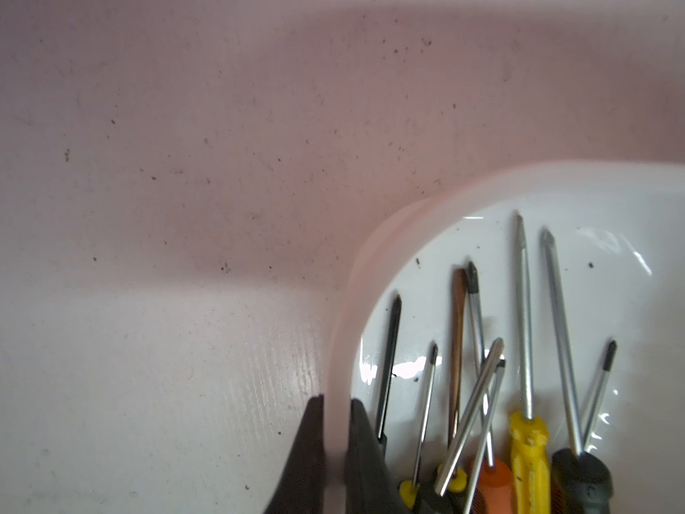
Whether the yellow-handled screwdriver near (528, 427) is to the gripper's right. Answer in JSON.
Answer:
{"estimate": true}
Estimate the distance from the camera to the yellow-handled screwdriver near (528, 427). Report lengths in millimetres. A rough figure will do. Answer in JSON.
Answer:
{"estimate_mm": 138}
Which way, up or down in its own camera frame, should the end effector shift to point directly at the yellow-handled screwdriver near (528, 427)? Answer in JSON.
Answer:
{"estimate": "down"}
